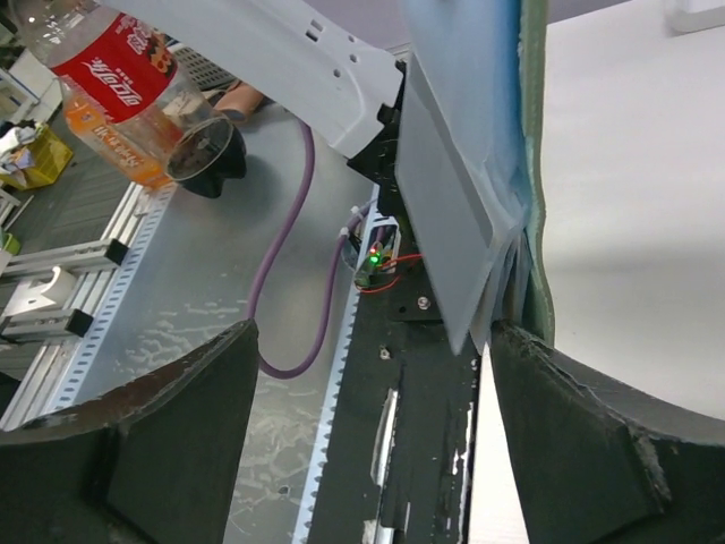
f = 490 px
distance from camera to the surface at x=591, y=160? A rough figure will do. Around 17 inches.
Please identify which of the surface at x=697, y=25 and the surface at x=317, y=493 is nearest the camera. The surface at x=317, y=493.
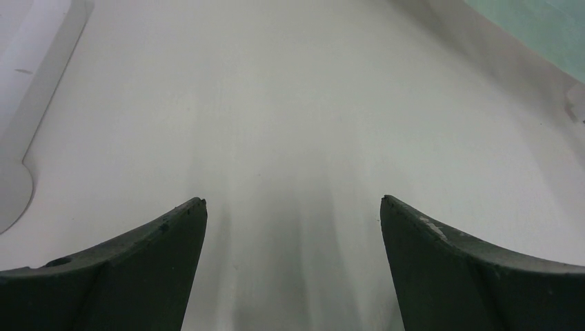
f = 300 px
distance from camera to the surface at x=421, y=103? A rough figure will do. Around 10 inches.
Please identify which of the surface at x=225, y=214 and the surface at x=240, y=123 is nearest the camera. The surface at x=225, y=214.
